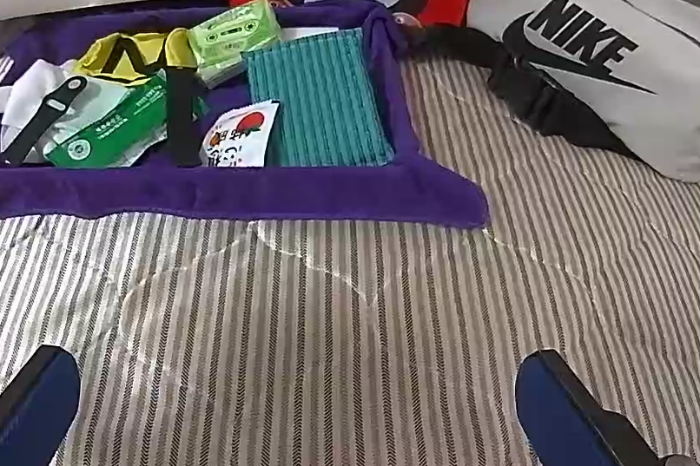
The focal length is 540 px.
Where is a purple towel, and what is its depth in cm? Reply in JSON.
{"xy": [201, 201], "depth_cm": 34.6}
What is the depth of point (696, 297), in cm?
30.4
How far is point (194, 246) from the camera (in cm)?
34.0
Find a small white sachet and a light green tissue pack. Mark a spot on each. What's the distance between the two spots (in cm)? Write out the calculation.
Small white sachet: at (236, 136), depth ≈ 36.8 cm
Light green tissue pack: at (236, 36), depth ≈ 41.9 cm
Gap in the image plane ≈ 8.9 cm
Depth gap = 41.9 − 36.8 = 5.1 cm
Total distance = √(gap in the image plane² + depth gap²) = √(8.9² + 5.1²) = 10.3 cm
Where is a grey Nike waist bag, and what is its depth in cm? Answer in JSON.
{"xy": [653, 19], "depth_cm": 33.4}
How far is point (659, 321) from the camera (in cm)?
29.4
